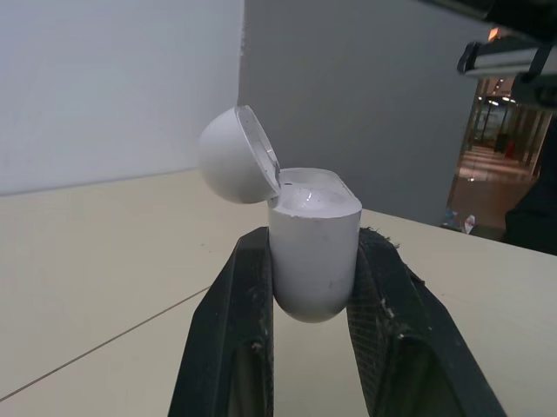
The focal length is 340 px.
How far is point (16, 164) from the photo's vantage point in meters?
0.510

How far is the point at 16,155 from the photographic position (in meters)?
0.505

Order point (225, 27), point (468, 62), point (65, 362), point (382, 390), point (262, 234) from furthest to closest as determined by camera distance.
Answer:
point (225, 27) → point (65, 362) → point (468, 62) → point (262, 234) → point (382, 390)

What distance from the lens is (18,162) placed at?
51.1 cm

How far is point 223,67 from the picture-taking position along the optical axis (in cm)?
79.5

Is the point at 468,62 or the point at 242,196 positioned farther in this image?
the point at 468,62

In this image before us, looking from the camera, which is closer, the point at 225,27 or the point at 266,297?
the point at 266,297

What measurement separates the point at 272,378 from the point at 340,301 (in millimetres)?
23

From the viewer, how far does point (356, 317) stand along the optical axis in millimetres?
78

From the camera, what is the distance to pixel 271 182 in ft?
0.239

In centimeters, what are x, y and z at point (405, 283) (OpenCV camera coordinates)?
(2.5, 1.5, 6.9)

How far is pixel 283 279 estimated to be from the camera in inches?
3.07

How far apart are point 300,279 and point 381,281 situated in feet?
0.055

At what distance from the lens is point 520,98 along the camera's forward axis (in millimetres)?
119

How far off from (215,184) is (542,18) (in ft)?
0.375

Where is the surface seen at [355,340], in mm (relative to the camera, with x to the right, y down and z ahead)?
(17, 31, 80)

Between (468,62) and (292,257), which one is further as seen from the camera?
(468,62)

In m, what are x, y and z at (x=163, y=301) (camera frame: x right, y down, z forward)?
(-0.099, 0.078, 0.287)

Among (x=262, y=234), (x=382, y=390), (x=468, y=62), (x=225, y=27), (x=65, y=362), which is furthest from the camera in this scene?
(x=225, y=27)

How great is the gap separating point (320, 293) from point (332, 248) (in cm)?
1.1

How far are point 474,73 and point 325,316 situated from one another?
0.476ft

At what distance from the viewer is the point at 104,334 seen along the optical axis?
0.796ft
